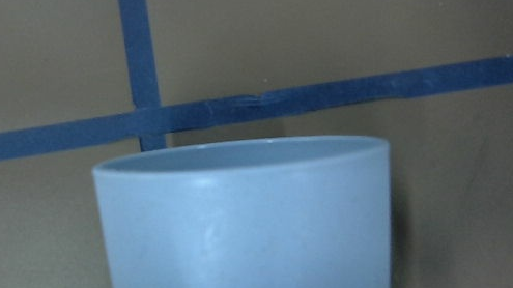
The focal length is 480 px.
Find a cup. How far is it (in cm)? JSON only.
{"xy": [248, 247], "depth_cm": 10.4}
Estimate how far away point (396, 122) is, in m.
0.174
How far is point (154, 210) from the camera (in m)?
0.108
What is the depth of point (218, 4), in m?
0.175
